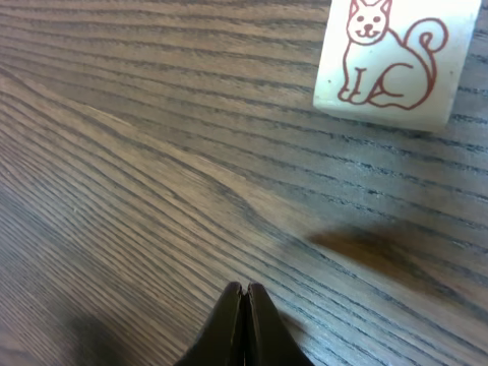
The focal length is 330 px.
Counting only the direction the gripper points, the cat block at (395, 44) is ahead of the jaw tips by 0.006 m.
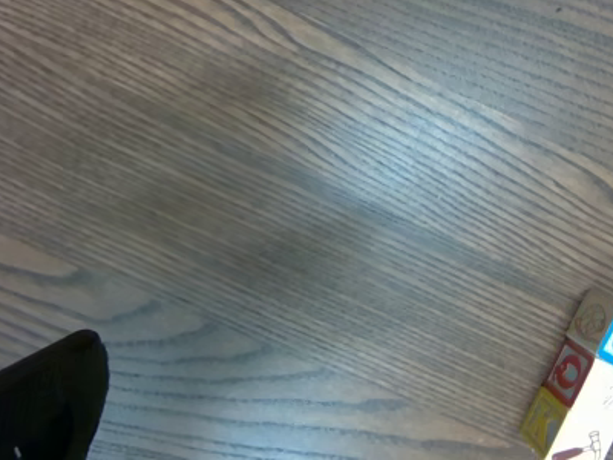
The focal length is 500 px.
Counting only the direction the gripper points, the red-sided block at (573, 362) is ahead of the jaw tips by 0.125 m.
